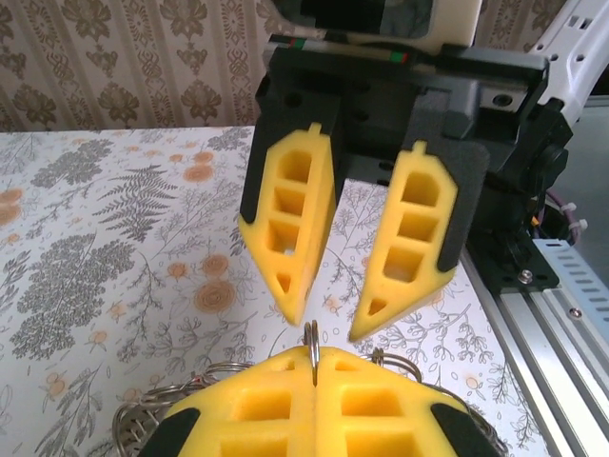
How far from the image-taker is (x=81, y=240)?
416mm

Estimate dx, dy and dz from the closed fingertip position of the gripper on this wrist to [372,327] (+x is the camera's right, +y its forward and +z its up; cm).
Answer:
(1.8, 2.0, 0.4)

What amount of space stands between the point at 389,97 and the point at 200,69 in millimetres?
560

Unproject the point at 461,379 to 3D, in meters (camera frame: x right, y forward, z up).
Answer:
(0.124, 0.298, -0.121)

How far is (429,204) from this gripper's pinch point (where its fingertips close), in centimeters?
6.3

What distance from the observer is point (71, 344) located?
32.1 cm

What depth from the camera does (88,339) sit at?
324 mm

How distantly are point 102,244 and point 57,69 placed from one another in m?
0.372

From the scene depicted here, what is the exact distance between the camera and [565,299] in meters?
0.355

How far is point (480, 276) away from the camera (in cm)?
37.8

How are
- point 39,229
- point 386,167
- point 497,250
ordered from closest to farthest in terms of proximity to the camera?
point 386,167
point 497,250
point 39,229

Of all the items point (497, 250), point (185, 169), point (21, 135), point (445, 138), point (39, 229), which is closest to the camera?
point (445, 138)

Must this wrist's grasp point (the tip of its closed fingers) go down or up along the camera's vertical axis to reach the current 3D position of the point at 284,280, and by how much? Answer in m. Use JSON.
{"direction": "up", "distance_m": 0.018}

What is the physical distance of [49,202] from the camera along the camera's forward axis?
46.7cm

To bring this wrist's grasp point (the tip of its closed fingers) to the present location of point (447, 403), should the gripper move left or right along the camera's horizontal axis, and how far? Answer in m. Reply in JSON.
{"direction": "right", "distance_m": 0.023}

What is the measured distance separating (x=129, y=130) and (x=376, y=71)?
1.923ft

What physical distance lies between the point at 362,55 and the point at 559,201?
0.437 metres

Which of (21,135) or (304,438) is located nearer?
(304,438)

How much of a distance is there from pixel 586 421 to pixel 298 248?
0.296 metres

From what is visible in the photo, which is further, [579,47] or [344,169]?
[579,47]

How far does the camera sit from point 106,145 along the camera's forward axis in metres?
0.571

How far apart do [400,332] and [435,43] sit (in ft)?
0.858

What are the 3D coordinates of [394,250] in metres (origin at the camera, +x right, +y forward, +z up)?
(0.027, 0.114, -0.007)

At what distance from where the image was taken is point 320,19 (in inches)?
4.56

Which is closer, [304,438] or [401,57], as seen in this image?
[304,438]

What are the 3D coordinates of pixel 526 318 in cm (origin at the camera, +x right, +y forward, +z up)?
(20.3, 34.0, -8.3)

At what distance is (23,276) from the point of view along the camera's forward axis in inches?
14.83
